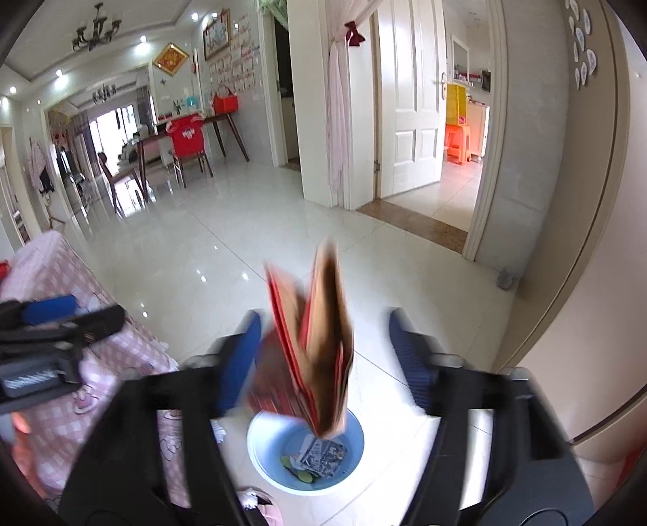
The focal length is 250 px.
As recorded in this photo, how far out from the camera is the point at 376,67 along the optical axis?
1.26 m

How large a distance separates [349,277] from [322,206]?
75.9 centimetres

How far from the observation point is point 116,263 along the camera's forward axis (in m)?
1.35

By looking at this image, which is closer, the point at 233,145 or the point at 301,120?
the point at 301,120

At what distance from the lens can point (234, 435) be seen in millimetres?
576

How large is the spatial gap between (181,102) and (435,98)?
3.95 m

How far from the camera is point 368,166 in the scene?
5.284ft

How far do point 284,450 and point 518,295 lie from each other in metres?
1.10

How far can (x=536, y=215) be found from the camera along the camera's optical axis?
823 mm

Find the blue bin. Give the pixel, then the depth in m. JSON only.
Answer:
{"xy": [259, 441], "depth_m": 0.404}

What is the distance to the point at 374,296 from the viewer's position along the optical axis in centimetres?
104.2

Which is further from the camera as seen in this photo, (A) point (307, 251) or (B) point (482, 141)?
(B) point (482, 141)

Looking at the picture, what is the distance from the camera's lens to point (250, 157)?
294.1 cm

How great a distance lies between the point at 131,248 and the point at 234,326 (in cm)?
128.7

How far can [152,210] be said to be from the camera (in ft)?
6.68

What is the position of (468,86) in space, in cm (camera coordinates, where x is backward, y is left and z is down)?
(-278.3, -220.2, -251.8)

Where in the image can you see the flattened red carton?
[311,348]

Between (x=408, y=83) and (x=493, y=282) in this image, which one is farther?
(x=408, y=83)

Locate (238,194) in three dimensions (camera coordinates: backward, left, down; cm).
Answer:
(-207.7, 76.5, -48.1)
